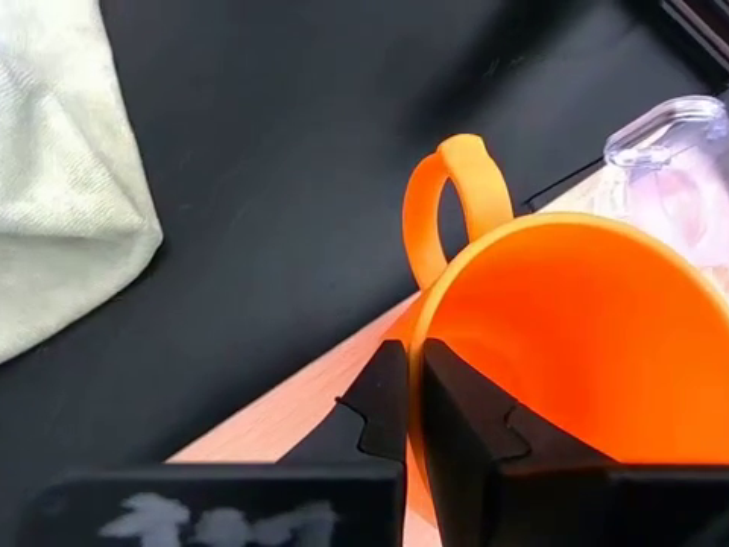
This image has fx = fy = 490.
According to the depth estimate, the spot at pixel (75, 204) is 0.275m from the camera.
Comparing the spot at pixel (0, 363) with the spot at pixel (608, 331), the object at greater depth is the spot at pixel (0, 363).
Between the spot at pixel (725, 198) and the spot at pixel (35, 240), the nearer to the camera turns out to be the spot at pixel (725, 198).
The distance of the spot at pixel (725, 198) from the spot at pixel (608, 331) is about 0.105m.
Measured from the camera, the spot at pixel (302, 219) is 0.353m away.
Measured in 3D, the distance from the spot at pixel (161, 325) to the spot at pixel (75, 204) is 0.090m.
